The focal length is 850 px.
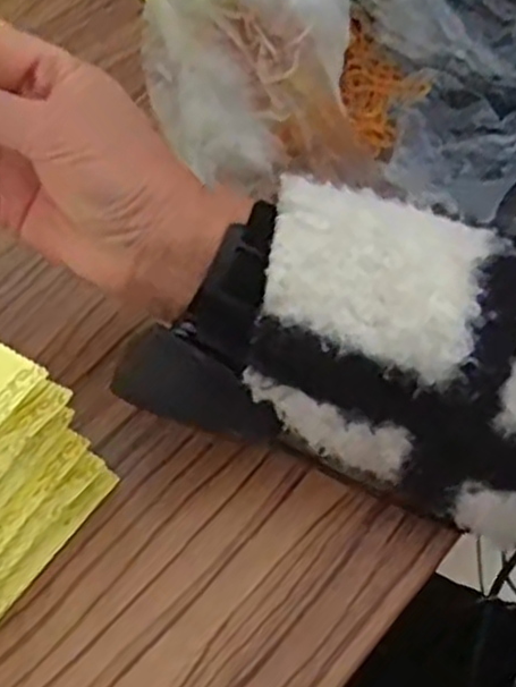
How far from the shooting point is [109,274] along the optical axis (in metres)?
0.350

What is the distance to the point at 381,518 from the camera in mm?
366

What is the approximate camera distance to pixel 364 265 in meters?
0.325

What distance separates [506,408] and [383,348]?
0.178 ft

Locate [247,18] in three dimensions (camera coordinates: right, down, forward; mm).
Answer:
(-4, -140, 371)

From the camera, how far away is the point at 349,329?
0.318m

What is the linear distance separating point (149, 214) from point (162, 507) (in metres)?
0.127

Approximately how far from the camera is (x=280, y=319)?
0.313m

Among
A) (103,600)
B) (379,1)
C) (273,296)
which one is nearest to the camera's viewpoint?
(273,296)

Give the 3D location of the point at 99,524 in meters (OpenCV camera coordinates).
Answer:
(-0.070, 0.080, 0.372)

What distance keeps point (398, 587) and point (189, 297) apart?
0.150 meters

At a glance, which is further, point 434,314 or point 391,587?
point 391,587

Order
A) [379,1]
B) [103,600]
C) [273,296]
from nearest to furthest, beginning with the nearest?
[273,296] → [103,600] → [379,1]

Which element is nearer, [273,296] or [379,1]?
[273,296]

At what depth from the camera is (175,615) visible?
13.67 inches

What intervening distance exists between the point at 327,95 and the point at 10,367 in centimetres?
17.5

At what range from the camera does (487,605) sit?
49.0 cm

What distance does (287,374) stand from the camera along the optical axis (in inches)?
12.70

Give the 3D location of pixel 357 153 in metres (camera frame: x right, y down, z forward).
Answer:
(0.044, -0.083, 0.374)

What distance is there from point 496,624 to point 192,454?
0.740 feet

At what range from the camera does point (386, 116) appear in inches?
18.33

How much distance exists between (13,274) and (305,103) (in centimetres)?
17.5
